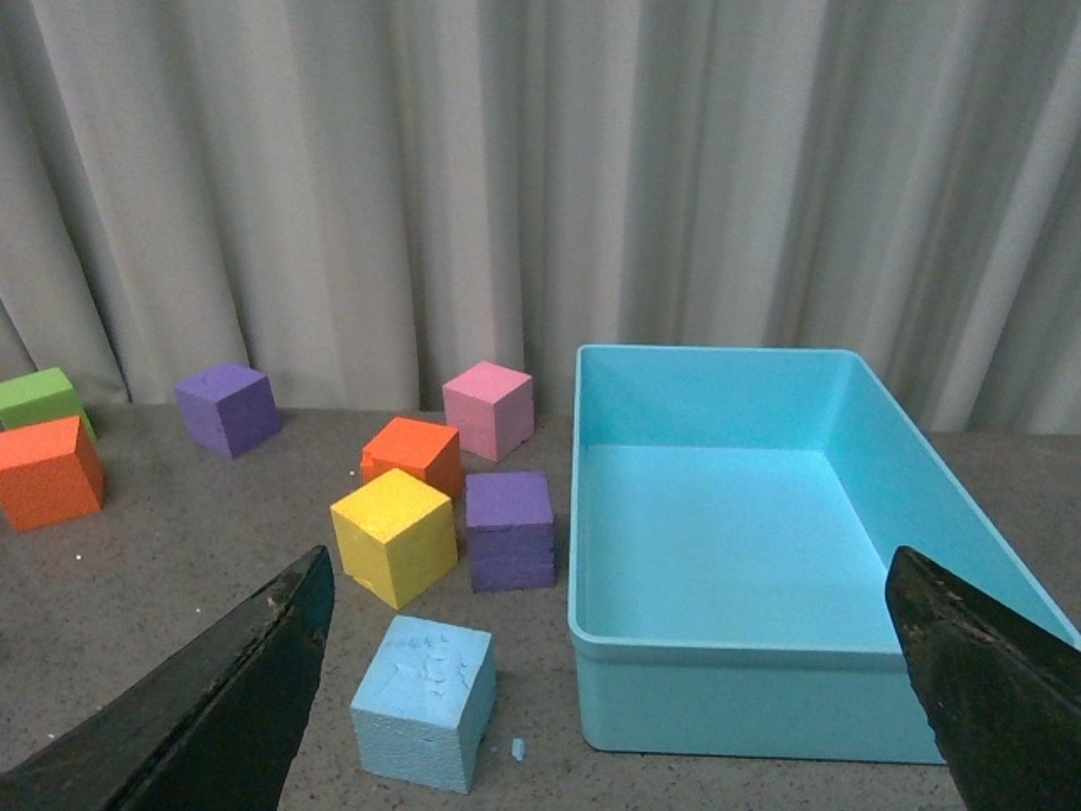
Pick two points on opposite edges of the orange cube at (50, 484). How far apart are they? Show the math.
Actual size ~ 8.1 cm
Edges: (37, 425), (59, 521)
Size in pixels = sqrt((59 - 37)**2 + (521 - 425)**2) = 98 px
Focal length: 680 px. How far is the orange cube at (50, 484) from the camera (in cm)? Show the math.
Depth = focal length * actual size / size in pixels = 680 * 8.1 / 98 = 56.2 cm
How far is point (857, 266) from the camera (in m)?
0.647
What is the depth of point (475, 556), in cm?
45.9
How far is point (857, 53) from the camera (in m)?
0.566
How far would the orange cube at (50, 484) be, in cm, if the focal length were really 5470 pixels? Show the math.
Depth = focal length * actual size / size in pixels = 5470 * 8.1 / 98 = 452.1 cm
